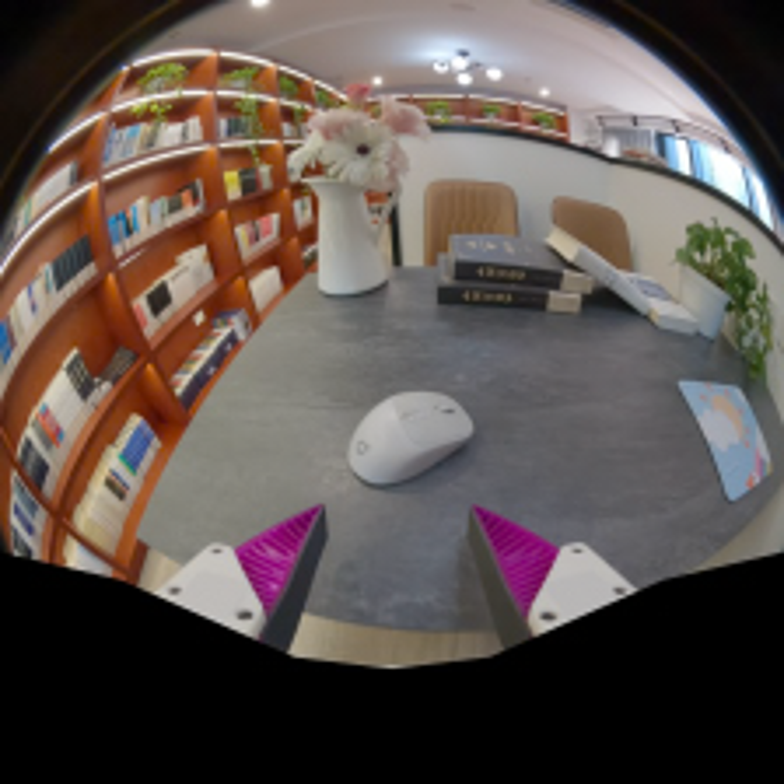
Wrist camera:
Operator: Would you mind estimating how wide the small pale mouse is?
Robot: Around 0.061 metres across.
Operator: Actual length of the small pale mouse, please.
Robot: 0.097 metres, roughly.
Operator: What's the depth of the book seen at x=449, y=292 in this frame?
Robot: It's roughly 0.435 metres from the lens.
